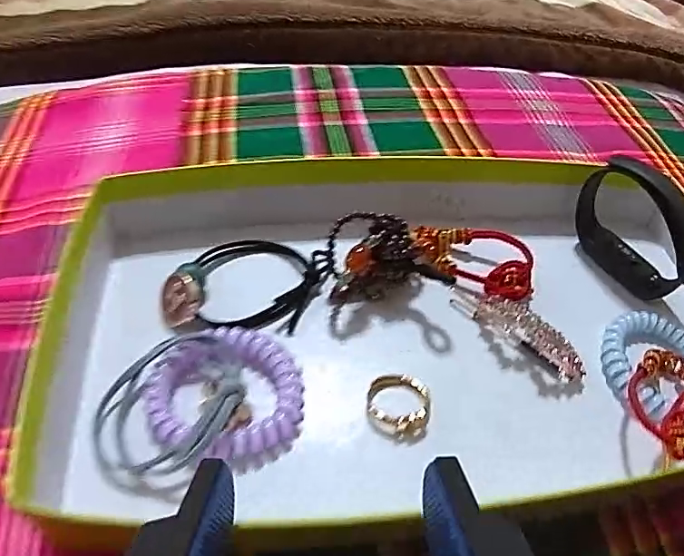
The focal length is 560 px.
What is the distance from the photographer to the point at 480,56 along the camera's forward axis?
48.5cm

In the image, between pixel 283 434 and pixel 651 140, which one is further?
pixel 651 140

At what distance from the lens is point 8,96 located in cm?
43.4

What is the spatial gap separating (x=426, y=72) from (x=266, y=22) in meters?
0.182

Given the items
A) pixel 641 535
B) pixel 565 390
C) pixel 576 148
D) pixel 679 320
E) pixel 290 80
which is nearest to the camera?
pixel 641 535

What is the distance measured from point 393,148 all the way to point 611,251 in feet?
0.424

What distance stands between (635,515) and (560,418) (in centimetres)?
4.5

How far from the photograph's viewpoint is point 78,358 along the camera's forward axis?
18.5 cm

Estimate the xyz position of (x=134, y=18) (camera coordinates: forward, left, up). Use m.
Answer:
(0.462, 0.192, 0.249)

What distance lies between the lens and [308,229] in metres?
0.244

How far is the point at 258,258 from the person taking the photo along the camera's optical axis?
0.233 meters

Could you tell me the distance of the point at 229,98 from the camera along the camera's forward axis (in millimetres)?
334

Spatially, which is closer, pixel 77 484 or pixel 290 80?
pixel 77 484

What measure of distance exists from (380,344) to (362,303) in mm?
20

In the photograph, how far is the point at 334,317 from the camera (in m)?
0.212

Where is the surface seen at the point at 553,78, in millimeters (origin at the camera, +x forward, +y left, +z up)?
(382, -159, 153)

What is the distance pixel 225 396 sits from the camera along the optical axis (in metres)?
0.168
